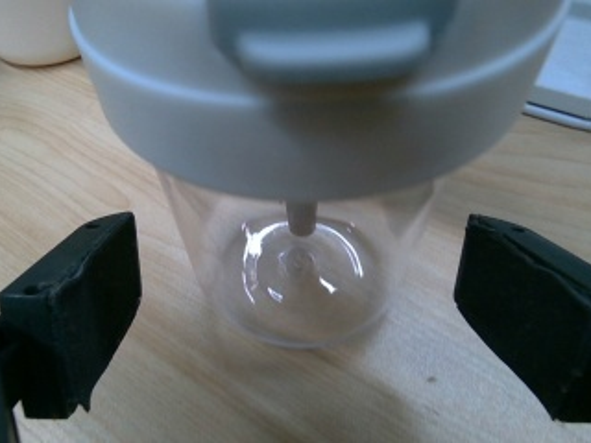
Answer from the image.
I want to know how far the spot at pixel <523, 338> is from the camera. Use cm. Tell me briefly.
It's roughly 7.8 cm from the lens.
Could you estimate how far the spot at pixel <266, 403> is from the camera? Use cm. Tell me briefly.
Maybe 12.3 cm.
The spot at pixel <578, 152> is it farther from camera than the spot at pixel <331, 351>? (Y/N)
Y
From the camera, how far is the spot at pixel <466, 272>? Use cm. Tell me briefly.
It's roughly 9.3 cm from the lens.
